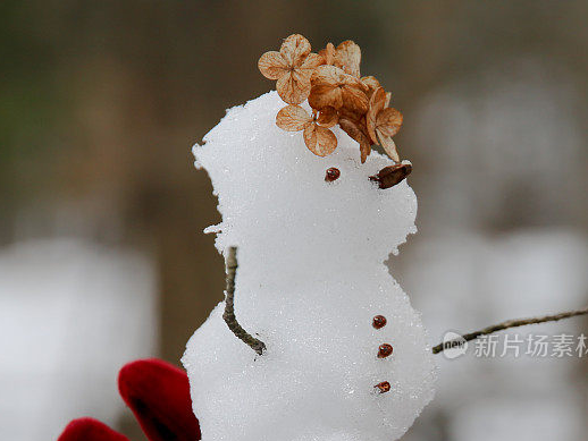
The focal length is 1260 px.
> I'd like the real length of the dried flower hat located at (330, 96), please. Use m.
0.053 m.
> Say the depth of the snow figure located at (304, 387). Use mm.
399 mm.
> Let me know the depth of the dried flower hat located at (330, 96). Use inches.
15.4 in.
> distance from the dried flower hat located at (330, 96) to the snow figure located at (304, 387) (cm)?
9.1 cm.
